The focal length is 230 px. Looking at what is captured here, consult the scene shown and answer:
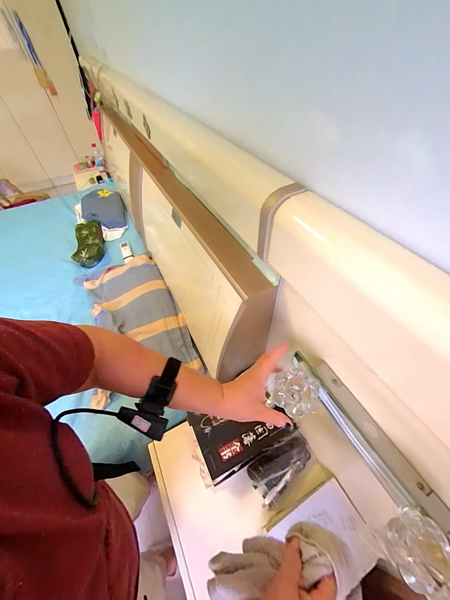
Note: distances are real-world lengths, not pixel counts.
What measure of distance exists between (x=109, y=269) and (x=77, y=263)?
0.212 m

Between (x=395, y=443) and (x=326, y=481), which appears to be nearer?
(x=395, y=443)

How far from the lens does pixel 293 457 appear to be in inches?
25.05

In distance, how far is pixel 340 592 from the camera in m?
0.473

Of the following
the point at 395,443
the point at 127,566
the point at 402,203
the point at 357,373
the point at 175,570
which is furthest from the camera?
the point at 175,570

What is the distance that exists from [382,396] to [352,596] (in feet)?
1.533

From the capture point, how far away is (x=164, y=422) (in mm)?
334

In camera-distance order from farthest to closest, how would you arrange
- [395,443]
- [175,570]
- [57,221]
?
1. [57,221]
2. [175,570]
3. [395,443]

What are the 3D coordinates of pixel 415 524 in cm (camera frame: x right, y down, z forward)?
(21.4, 25.2, 26.0)

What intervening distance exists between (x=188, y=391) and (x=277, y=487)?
1.568 feet

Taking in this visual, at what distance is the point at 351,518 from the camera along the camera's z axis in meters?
0.536

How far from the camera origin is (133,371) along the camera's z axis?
31.3 centimetres

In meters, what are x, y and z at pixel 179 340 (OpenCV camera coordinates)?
(-0.163, 0.147, 0.836)

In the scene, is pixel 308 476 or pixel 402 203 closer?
pixel 402 203

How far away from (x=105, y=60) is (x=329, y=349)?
1.498m

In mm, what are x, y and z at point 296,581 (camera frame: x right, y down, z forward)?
(85, 334, 275)

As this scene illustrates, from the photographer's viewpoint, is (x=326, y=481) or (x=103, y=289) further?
(x=103, y=289)

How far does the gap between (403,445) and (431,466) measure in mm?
34

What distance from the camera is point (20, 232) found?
1555mm

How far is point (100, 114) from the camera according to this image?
1.519m

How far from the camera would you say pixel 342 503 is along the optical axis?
0.554m

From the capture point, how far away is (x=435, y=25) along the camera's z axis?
308 millimetres

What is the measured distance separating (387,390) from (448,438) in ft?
0.498
